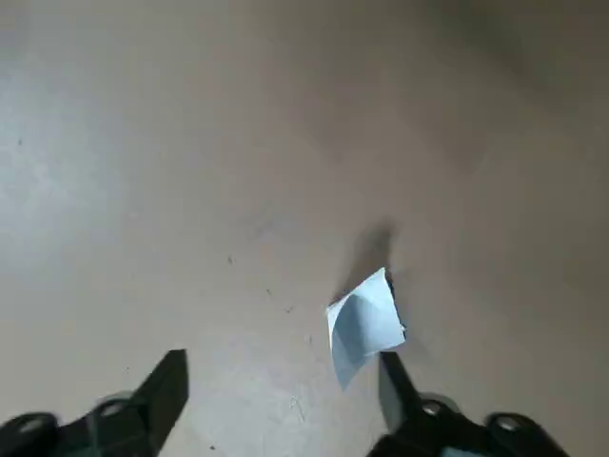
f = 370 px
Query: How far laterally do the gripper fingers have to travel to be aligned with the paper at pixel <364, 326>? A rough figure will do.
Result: Right: 0.05 m.
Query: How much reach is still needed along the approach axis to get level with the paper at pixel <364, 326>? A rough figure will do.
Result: 0.10 m.
